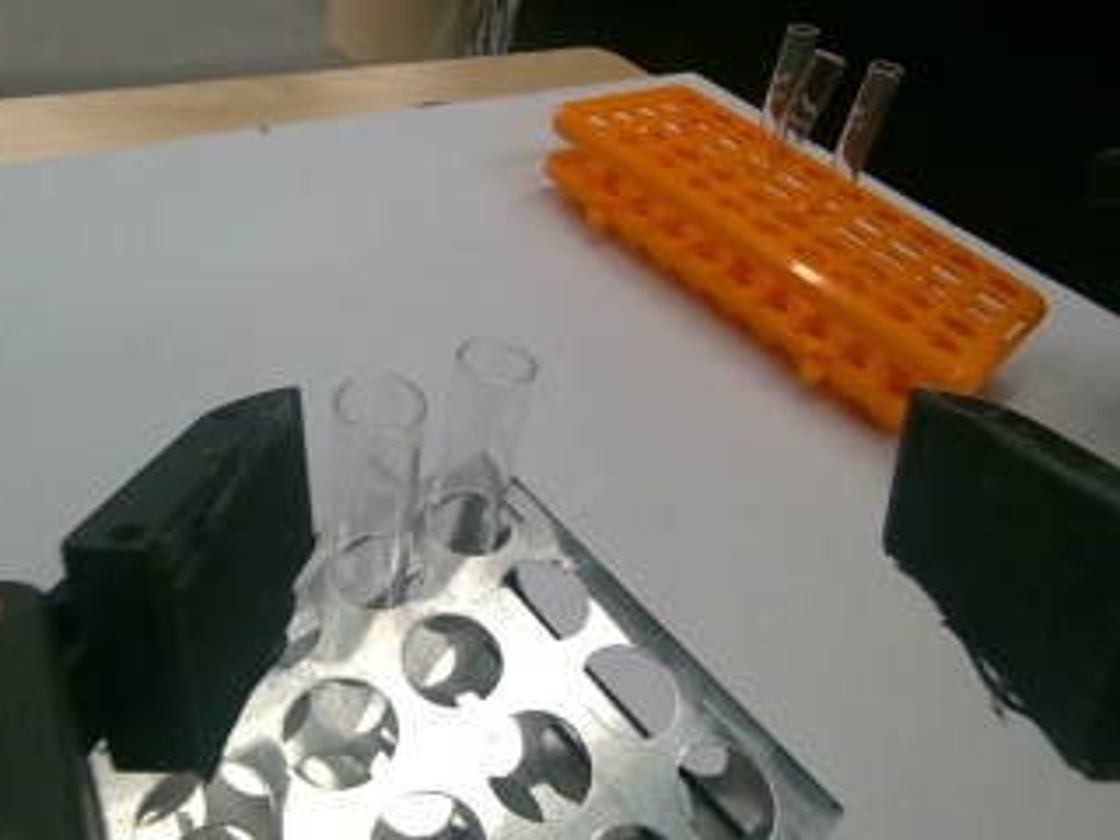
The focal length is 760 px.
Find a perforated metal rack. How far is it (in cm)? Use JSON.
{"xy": [498, 708], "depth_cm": 13.3}
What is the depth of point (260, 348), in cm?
29.1
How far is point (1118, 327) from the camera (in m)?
0.48
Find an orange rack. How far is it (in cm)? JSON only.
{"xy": [894, 316], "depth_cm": 33.3}
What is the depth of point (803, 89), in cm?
35.1
